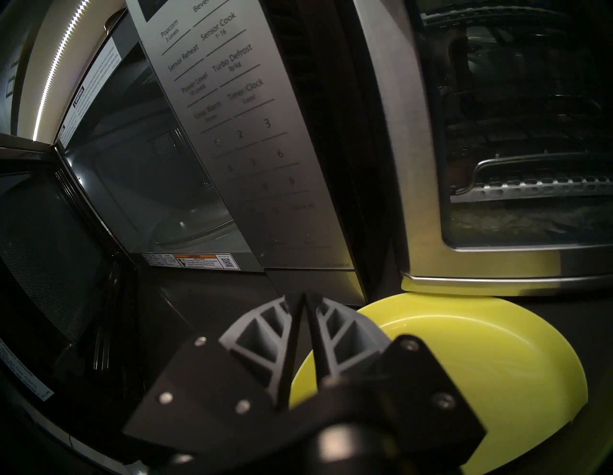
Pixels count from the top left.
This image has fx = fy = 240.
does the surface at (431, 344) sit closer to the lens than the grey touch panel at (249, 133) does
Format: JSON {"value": false}
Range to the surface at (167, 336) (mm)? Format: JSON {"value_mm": 262}
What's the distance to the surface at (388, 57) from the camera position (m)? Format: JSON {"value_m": 0.087}
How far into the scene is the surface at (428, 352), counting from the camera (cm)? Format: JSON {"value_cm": 6.7}
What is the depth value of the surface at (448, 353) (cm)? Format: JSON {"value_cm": 14.4}
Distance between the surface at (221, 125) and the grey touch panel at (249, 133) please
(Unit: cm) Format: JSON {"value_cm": 1.9}
